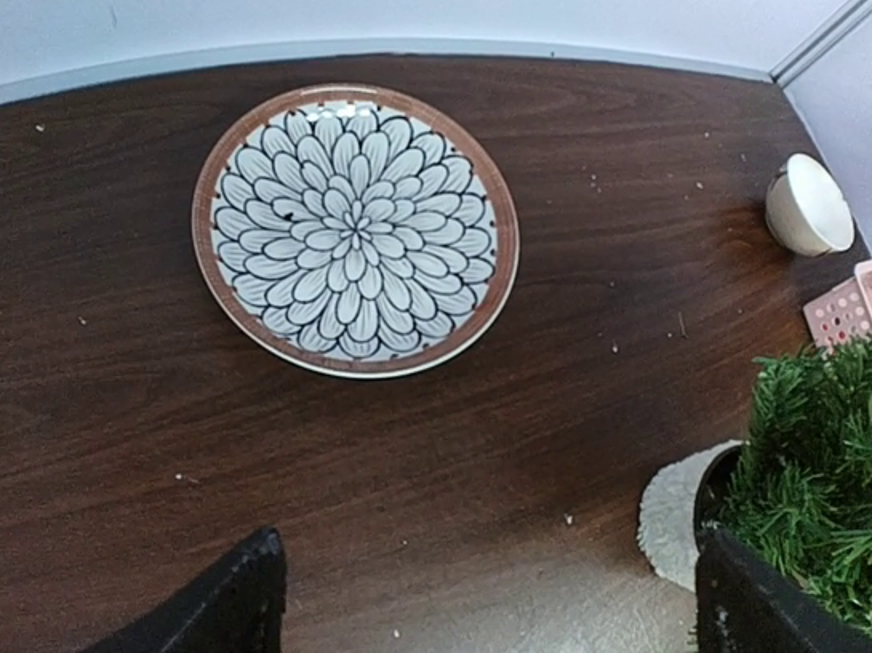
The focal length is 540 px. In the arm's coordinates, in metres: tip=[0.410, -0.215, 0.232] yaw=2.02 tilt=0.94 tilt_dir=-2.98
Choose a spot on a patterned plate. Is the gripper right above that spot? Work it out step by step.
Patterned plate: at (357, 244)
Going straight down, the gripper lands at: (350, 538)
Error right in the image ≈ -0.015 m
Error up in the image ≈ 0.181 m
Image right, in the arm's axes = (cos(yaw), sin(yaw)) = (cos(2.02), sin(2.02)) = (-0.434, 0.901)
Image up, in the arm's axes = (-sin(yaw), cos(yaw)) = (-0.901, -0.434)
Move = error right × image right + error up × image up = -0.015 × (-0.434, 0.901) + 0.181 × (-0.901, -0.434) = (-0.157, -0.092) m
Target = tip + move = (0.410, -0.215) + (-0.157, -0.092) = (0.253, -0.307) m
Distance to move = √((-0.157)² + (-0.092)²) = 0.182 m
Lined up (within 0.02 m)? 0.182 ≥ 0.02, so no
